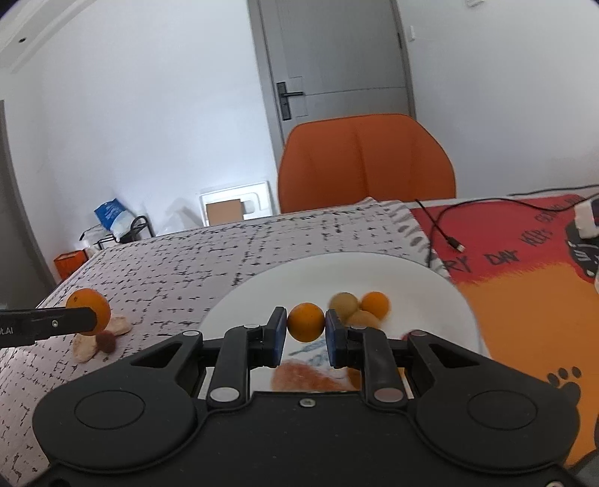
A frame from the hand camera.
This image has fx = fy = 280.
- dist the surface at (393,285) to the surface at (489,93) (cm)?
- Approx. 93.6 centimeters
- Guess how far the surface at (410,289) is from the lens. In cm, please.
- Approx. 22.2 centimeters
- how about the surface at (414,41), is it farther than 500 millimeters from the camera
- Yes
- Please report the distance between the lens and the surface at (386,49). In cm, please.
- Approx. 130.4 centimeters
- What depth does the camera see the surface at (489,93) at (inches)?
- Approx. 28.2 inches
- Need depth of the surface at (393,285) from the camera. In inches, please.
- Approx. 9.3 inches
